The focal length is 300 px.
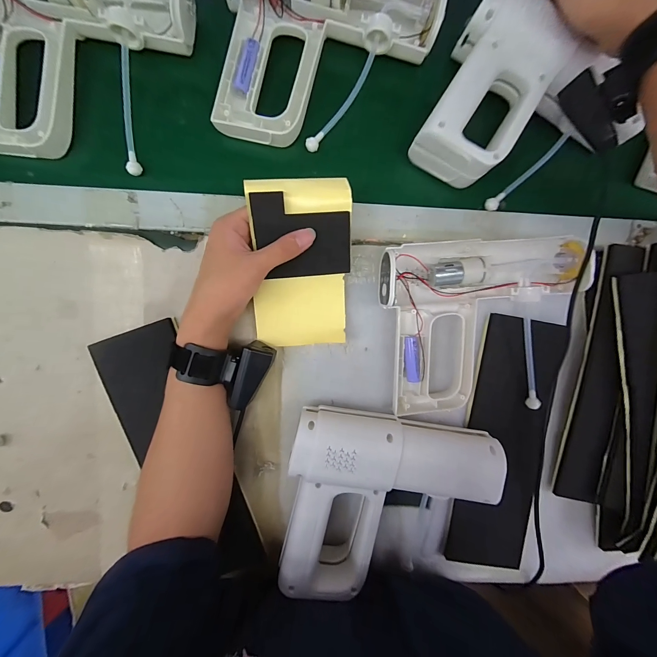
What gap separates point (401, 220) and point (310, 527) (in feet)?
1.138

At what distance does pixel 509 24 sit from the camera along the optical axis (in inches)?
11.36

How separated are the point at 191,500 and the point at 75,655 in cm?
12.6

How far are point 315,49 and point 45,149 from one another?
29.2 centimetres

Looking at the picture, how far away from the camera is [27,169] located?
317 millimetres

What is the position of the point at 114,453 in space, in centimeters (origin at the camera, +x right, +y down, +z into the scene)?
(-24.2, 14.1, 33.7)

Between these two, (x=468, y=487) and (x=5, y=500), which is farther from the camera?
(x=5, y=500)

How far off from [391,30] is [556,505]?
56.1cm

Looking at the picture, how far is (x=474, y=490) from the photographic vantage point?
0.291 m

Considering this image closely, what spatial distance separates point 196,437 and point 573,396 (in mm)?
427

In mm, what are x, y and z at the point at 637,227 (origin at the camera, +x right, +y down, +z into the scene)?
(378, -124, 364)

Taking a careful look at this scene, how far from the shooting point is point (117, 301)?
32.8cm

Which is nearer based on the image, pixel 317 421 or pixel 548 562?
pixel 317 421

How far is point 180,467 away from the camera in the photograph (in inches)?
11.07

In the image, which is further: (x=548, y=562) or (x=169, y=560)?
(x=548, y=562)

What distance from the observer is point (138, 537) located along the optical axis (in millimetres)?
271

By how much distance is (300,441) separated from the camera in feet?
0.931

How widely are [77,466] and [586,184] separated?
694mm

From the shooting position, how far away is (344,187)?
0.944ft

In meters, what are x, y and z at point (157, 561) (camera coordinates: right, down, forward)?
(-0.167, 0.227, 0.290)

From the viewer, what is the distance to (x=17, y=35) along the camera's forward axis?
287mm
